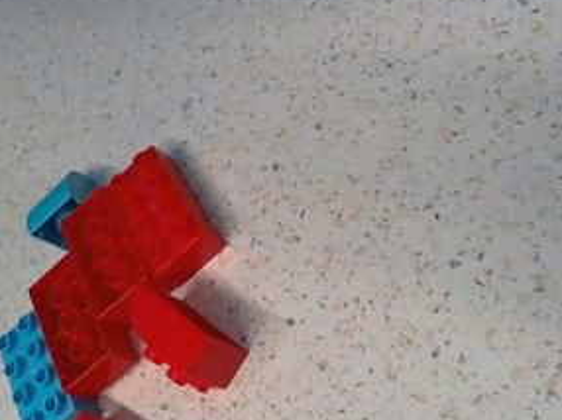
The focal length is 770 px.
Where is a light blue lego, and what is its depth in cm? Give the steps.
Location: (44, 220)
Opposite edges: (43, 238), (76, 174)
Size in pixels = √((76 - 43)² + (238 - 174)²) = 72 px
Real size ≈ 3.7 cm
Depth = focal length × real size / size in pixels = 770 × 3.7 / 72 = 39.6 cm
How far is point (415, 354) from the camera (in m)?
0.286
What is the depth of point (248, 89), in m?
0.382
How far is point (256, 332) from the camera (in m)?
0.329
